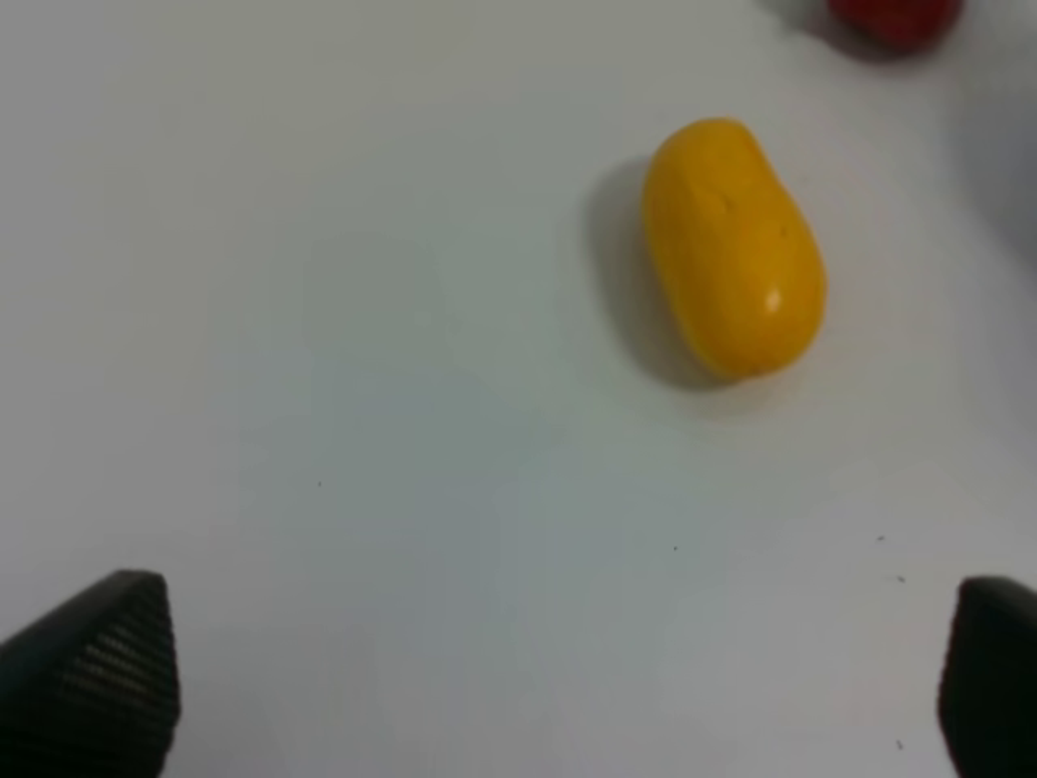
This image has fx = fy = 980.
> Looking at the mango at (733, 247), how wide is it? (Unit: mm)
59
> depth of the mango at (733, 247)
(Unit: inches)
14.1
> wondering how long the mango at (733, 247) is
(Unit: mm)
103
